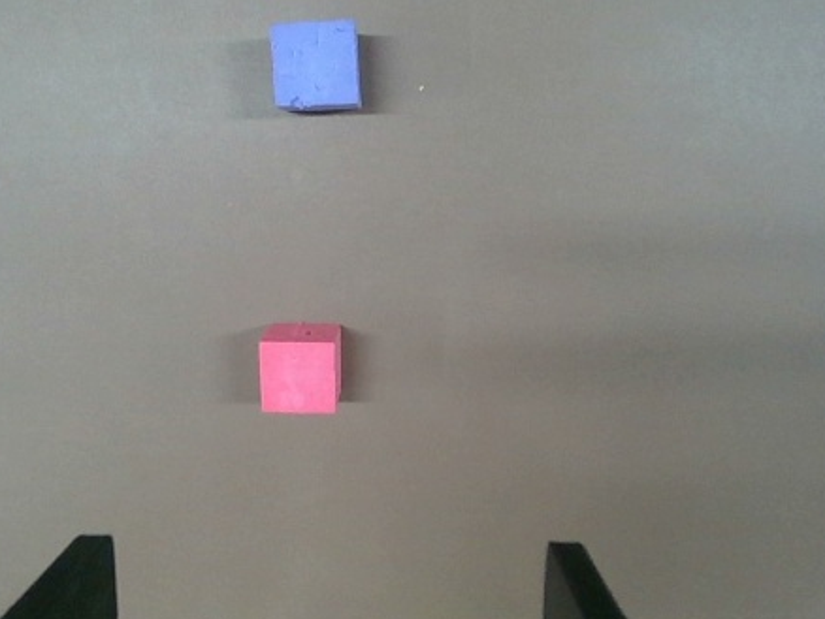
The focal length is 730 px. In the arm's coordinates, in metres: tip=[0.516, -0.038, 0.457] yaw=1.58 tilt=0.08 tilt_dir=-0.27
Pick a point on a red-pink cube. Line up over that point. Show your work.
Red-pink cube: pixel (298, 354)
Where the gripper would land: (377, 290)
Error right in the picture ≈ -0.061 m
Error up in the picture ≈ -0.042 m
Picture right, in the arm's axes = (cos(yaw), sin(yaw)) = (cos(1.58), sin(1.58)) = (-0.009, 1.000)
Picture up, in the arm's axes = (-sin(yaw), cos(yaw)) = (-1.000, -0.009)
Move = error right × picture right + error up × picture up = -0.061 × (-0.009, 1.000) + (-0.042) × (-1.000, -0.009) = (0.043, -0.061) m
Goal = tip + move = (0.516, -0.038) + (0.043, -0.061) = (0.559, -0.099) m
Length of the move = √(0.043² + (-0.061)²) = 0.075 m
Lined up before moving (within 0.02 m)? 0.075 ≥ 0.02, so no
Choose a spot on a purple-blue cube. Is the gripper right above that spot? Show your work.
Purple-blue cube: pixel (315, 53)
Where the gripper would land: (377, 290)
Error right in the picture ≈ -0.040 m
Error up in the picture ≈ 0.183 m
Picture right, in the arm's axes = (cos(yaw), sin(yaw)) = (cos(1.58), sin(1.58)) = (-0.009, 1.000)
Picture up, in the arm's axes = (-sin(yaw), cos(yaw)) = (-1.000, -0.009)
Move = error right × picture right + error up × picture up = -0.040 × (-0.009, 1.000) + 0.183 × (-1.000, -0.009) = (-0.183, -0.042) m
Goal = tip + move = (0.516, -0.038) + (-0.183, -0.042) = (0.333, -0.080) m
Length of the move = √((-0.183)² + (-0.042)²) = 0.188 m
Lined up (within 0.02 m)? 0.188 ≥ 0.02, so no
